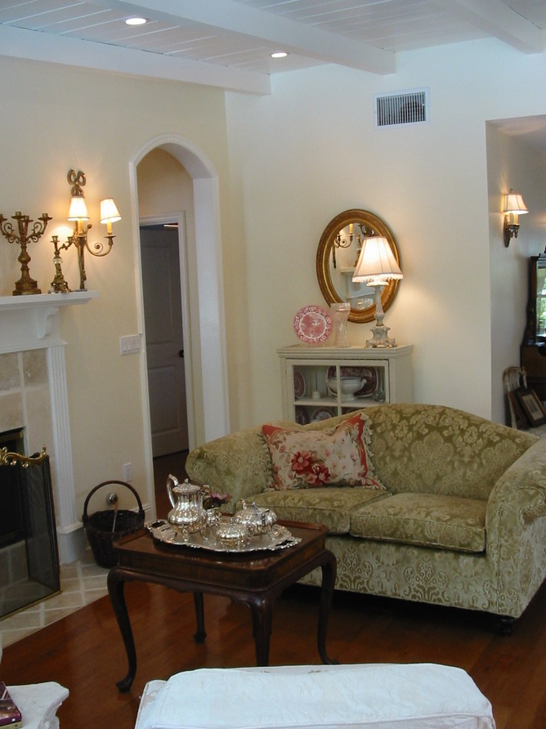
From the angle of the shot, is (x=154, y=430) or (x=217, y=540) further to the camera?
(x=154, y=430)

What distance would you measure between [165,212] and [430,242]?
2.00m

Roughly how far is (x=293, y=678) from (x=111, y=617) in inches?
106

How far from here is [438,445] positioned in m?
4.08

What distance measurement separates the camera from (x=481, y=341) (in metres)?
5.22

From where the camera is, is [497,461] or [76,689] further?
[497,461]

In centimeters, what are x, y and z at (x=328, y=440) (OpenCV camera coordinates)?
(27, 37, 414)

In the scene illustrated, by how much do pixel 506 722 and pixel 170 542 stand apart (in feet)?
4.27

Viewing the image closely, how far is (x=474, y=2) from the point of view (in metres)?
3.96

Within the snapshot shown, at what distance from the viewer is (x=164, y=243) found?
7101 millimetres

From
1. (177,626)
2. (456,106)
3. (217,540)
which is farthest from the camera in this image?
(456,106)

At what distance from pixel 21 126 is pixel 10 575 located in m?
2.26

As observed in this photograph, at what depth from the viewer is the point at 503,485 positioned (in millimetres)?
3450

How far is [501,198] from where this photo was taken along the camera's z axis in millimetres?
5468

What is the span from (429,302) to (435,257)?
286 mm

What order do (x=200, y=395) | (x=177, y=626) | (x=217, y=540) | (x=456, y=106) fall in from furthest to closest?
(x=200, y=395) → (x=456, y=106) → (x=177, y=626) → (x=217, y=540)

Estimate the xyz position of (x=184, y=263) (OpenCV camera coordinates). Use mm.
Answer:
(-642, -730, 6158)

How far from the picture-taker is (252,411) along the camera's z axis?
6.08m

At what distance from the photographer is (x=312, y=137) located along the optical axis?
5.64 metres

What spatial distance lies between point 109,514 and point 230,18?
2692 mm

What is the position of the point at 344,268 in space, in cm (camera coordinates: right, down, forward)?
(47, -63, 562)

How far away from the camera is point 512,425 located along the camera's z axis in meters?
5.71

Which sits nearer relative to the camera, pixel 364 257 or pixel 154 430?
pixel 364 257
